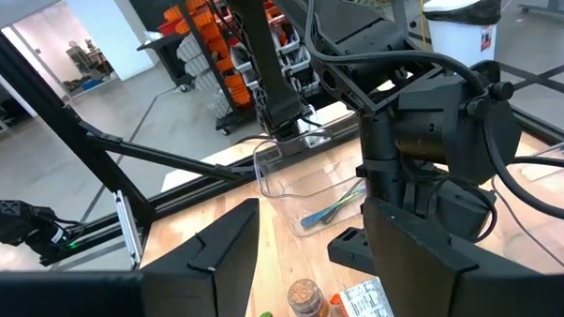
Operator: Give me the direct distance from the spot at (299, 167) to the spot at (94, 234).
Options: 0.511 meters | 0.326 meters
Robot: 0.511 meters
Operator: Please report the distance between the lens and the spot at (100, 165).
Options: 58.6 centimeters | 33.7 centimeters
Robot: 58.6 centimeters
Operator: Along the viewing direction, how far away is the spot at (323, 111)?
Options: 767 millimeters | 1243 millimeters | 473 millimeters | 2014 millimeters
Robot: 767 millimeters
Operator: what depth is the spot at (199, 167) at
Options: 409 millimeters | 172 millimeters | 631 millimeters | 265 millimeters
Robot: 631 millimeters
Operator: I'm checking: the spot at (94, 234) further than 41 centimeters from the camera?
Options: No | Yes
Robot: Yes
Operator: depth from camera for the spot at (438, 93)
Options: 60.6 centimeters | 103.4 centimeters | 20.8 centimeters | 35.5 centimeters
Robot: 20.8 centimeters
